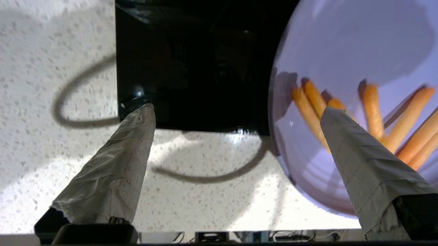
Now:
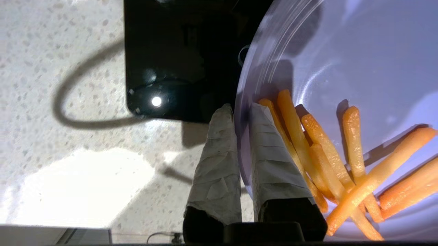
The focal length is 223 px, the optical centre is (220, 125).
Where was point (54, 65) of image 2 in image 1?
[53, 84]
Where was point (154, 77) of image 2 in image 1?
[141, 91]
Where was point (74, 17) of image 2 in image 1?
[72, 43]
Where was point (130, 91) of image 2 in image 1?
[122, 104]
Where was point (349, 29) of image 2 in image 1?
[301, 49]
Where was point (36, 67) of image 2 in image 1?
[37, 86]
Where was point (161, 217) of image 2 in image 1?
[151, 218]
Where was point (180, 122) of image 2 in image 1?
[165, 130]
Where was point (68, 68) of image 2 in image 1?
[65, 86]
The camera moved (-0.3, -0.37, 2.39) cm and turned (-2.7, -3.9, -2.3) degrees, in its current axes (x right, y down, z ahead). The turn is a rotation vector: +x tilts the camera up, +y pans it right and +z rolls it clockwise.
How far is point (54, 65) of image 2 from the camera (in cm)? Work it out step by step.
Match in image 1: (53, 84)
Lens distortion: small
Without the rotation = (53, 84) rotated by (2.7, 3.9, 2.3) degrees = (76, 69)
Disparity in x = 76 - 54 = 22 px
Pixels from centre = 76 - 220 = -144 px
Depth = (focal length × move right - pixels from centre × move ahead) / disparity = (223 × (-0.3) - (-144) × 2.39) / 22 = (-66.9 - (-344.16)) / 22 = 277.26 / 22 = 12.6 cm
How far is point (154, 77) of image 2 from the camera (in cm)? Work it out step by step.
Match in image 1: (141, 91)
Lens distortion: small
Without the rotation = (141, 91) rotated by (2.7, 3.9, 2.3) degrees = (159, 78)
Disparity in x = 159 - 154 = 5 px, too small to triangulate
Depth ≈ 13.0 cm
